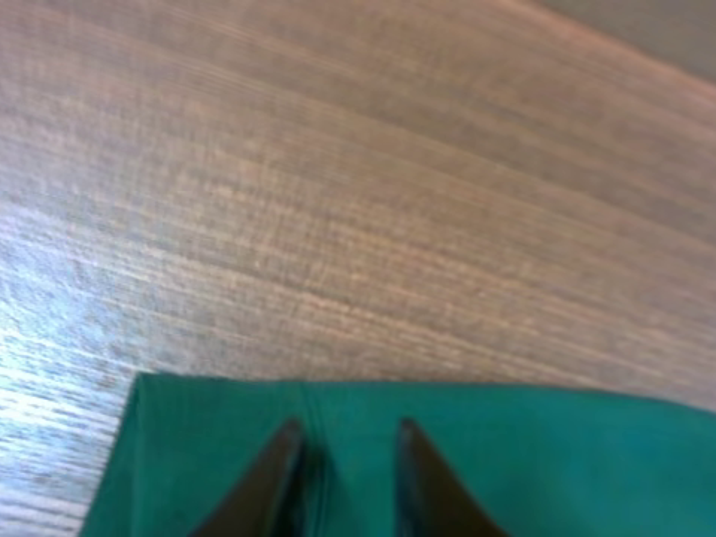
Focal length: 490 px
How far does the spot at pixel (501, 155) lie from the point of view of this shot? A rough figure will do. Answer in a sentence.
The z-distance from the camera to the spot at pixel (501, 155) is 19 cm.
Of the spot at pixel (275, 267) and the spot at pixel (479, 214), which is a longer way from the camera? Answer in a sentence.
Comparing the spot at pixel (275, 267) with the spot at pixel (479, 214), the object at greater depth is the spot at pixel (479, 214).
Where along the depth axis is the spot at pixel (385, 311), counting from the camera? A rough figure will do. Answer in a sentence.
The spot at pixel (385, 311) is at a depth of 15 cm.
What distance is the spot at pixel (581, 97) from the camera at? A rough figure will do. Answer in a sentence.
In this image, the depth of the spot at pixel (581, 97) is roughly 21 cm.
